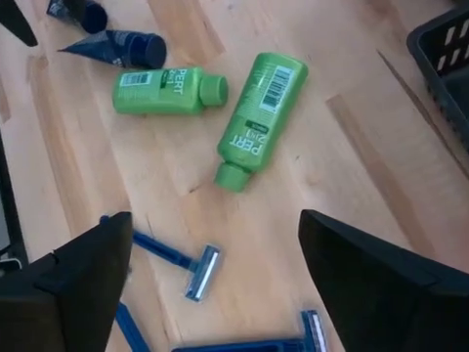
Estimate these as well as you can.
Left or right: which direction should I push the black bin at (458,44) to close its gap with the photo's centre line?
Options: left | right
left
From the camera's view, which way, left or right, would the green bottle at (277,74) need to slide to meet the gripper?
Options: left | right
left
